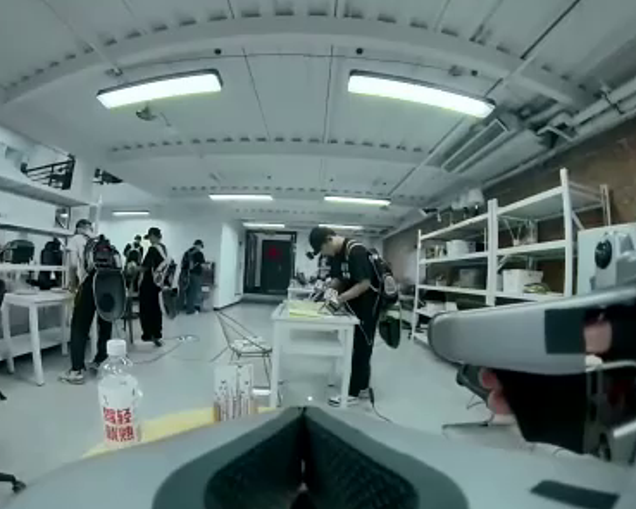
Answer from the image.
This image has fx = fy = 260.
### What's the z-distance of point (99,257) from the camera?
1.89 m

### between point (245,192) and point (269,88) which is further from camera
point (245,192)

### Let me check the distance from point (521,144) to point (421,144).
1.24 m

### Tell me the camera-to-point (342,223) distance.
5.09 m

